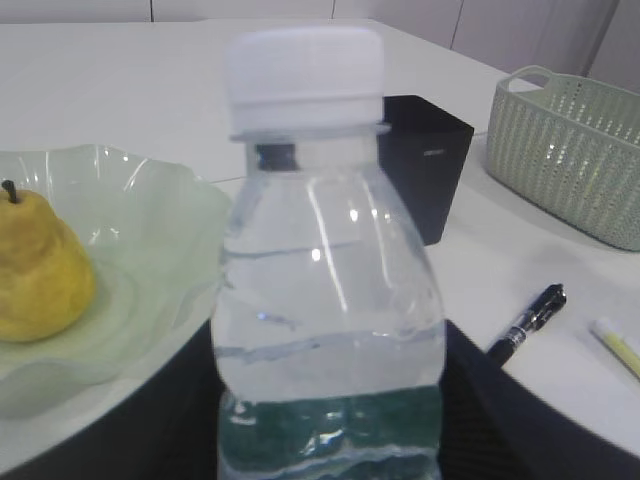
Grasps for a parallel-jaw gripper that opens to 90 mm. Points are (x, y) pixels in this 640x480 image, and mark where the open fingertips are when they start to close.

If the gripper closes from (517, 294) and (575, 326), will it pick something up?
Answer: Yes

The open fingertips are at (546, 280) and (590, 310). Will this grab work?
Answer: No

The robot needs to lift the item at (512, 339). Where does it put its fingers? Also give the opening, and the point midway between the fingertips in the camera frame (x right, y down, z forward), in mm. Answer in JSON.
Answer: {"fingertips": [[504, 308], [555, 341]], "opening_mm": 37, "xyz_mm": [140, 68, 334]}

